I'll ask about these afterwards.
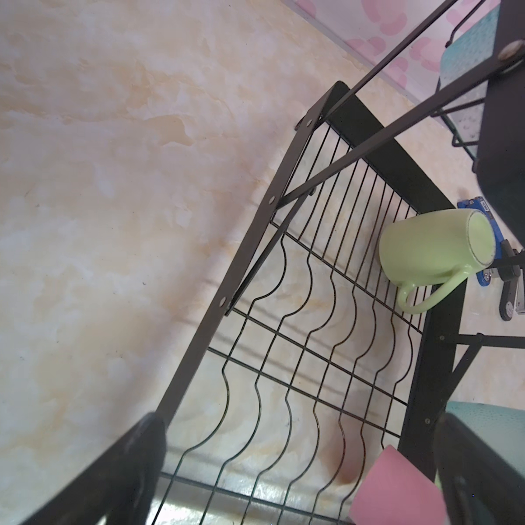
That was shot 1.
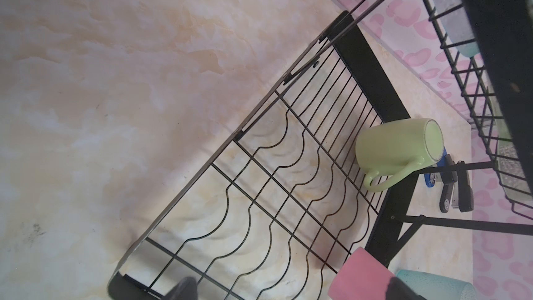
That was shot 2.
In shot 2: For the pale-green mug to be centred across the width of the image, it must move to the left.
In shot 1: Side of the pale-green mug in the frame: right.
